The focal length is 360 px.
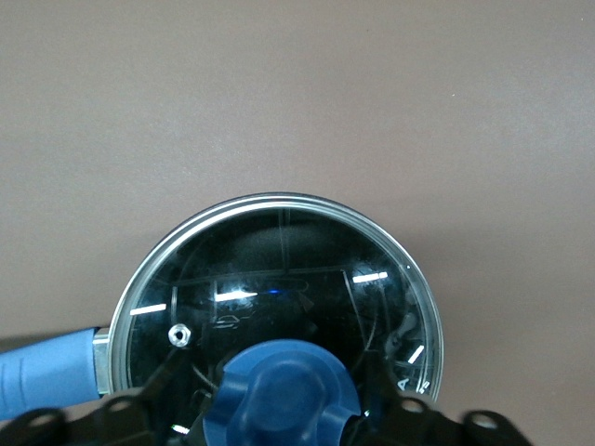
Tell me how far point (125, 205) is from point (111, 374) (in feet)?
0.397

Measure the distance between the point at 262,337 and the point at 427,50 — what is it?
0.237m

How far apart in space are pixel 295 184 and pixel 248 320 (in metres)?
0.122

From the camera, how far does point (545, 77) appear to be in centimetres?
27.7

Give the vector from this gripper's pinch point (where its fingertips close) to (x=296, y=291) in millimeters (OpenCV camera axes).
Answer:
(8, -31, 13)

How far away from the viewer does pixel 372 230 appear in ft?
0.600

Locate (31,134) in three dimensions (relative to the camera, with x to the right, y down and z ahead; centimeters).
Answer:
(-18.5, -6.4, 24.6)

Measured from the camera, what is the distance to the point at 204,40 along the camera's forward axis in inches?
9.93

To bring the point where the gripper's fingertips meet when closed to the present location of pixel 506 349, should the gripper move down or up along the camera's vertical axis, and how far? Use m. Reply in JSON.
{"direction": "down", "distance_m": 0.037}

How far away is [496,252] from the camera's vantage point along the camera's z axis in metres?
0.283

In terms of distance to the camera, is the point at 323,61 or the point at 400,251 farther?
the point at 323,61

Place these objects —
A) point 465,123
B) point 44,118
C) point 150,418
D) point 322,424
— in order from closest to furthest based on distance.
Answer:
point 150,418 < point 322,424 < point 44,118 < point 465,123

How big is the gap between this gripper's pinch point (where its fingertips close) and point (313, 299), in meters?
0.034

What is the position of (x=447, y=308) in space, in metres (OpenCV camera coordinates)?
(0.116, 0.064, 0.282)

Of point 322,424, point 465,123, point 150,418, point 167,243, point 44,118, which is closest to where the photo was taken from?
point 150,418

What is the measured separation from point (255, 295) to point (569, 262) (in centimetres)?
26.6

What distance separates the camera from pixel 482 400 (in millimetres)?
290

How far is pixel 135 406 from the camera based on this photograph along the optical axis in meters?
0.110

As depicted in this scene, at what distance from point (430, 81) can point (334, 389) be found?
232mm

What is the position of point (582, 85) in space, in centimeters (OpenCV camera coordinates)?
(22.1, -11.1, 28.0)

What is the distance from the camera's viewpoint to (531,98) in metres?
0.277

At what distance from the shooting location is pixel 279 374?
139 millimetres

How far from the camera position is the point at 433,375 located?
186 mm

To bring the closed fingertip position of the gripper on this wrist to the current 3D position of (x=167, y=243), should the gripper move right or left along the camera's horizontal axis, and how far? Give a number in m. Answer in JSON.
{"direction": "left", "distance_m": 0.053}

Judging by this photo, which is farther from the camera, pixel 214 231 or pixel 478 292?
pixel 478 292

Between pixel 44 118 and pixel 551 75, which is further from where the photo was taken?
pixel 551 75

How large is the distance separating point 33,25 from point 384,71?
24.4 centimetres
